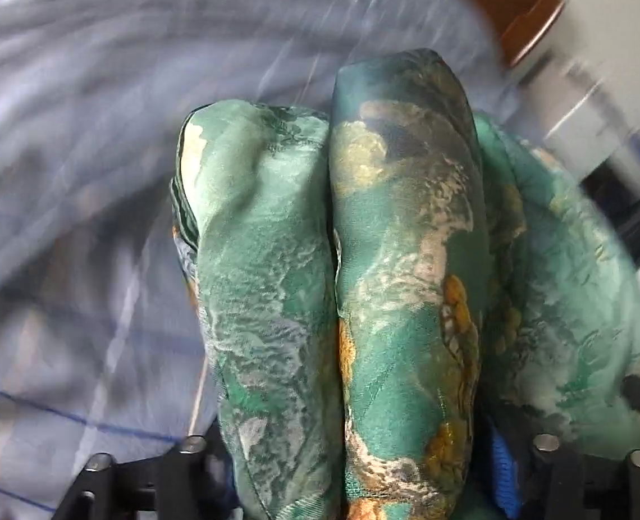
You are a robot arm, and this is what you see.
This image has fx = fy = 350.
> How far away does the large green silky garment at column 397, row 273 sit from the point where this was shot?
About 7.0 cm
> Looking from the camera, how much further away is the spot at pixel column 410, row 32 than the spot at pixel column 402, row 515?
About 75.7 cm
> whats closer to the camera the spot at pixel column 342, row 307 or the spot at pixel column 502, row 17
The spot at pixel column 342, row 307
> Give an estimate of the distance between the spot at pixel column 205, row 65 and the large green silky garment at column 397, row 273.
About 31.6 cm
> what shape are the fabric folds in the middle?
long, rounded, tube-like
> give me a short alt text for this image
Bunched green patterned fabric above a bluish-grey cloth, with black gripper parts at the bottom edge.
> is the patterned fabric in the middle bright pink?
No, it's mostly green, with orange, cream and brown patches.
